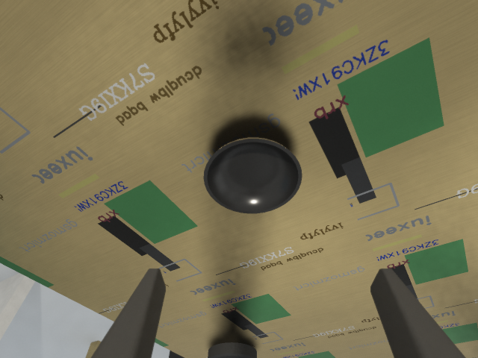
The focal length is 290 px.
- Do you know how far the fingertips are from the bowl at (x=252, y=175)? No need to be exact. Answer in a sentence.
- The distance from the fingertips to the bowl is 14 centimeters.
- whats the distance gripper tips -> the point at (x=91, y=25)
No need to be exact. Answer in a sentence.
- The distance separating the point at (x=91, y=25) from the fingertips is 19 centimeters.
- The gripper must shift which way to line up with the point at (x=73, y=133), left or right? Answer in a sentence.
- From the hand's current position, the point at (x=73, y=133) is to the left.
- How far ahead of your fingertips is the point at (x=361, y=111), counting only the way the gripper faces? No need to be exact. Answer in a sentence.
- Only counting the approach direction, the point at (x=361, y=111) is forward of the fingertip plane by 14 centimeters.
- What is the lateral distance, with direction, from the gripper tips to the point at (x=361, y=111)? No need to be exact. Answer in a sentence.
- Lining my fingers up with the point at (x=361, y=111) takes a sideways move of 8 centimeters right.
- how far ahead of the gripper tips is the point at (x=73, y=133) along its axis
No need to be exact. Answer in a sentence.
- The gripper's remaining advance to be level with the point at (x=73, y=133) is 14 centimeters.
